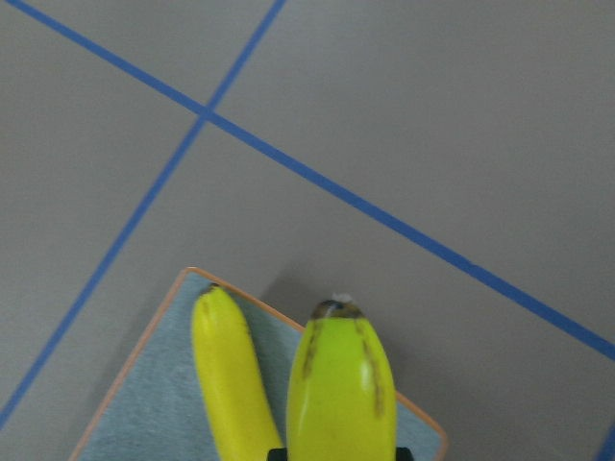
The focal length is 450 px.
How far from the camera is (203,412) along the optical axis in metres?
0.325

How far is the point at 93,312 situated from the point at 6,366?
0.324ft

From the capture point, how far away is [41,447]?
14.92 inches

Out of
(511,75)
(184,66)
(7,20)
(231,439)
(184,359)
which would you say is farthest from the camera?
(7,20)

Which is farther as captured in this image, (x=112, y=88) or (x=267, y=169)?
(x=112, y=88)

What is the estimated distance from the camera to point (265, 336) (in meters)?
0.321

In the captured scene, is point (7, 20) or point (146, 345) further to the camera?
point (7, 20)

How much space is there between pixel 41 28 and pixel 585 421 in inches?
25.22

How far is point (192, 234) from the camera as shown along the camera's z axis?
0.407 metres

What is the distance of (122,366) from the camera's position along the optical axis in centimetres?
38.0

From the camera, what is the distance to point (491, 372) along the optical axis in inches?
13.00

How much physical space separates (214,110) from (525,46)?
0.280 metres

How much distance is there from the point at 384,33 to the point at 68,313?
1.276ft

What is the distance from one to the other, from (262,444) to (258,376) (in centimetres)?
4.2

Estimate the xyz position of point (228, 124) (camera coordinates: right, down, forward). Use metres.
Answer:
(-0.074, -0.101, 0.418)

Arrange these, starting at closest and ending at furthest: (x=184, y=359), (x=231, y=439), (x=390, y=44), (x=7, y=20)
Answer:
(x=231, y=439) → (x=184, y=359) → (x=390, y=44) → (x=7, y=20)

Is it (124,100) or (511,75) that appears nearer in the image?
(511,75)

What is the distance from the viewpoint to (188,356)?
0.337 m

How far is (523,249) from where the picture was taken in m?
0.344

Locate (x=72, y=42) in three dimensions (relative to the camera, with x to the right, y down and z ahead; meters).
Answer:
(-0.256, -0.207, 0.484)

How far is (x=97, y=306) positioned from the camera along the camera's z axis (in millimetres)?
406

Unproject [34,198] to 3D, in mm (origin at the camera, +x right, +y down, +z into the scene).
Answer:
(-273, -34, 444)

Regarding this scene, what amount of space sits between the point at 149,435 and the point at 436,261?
256 millimetres
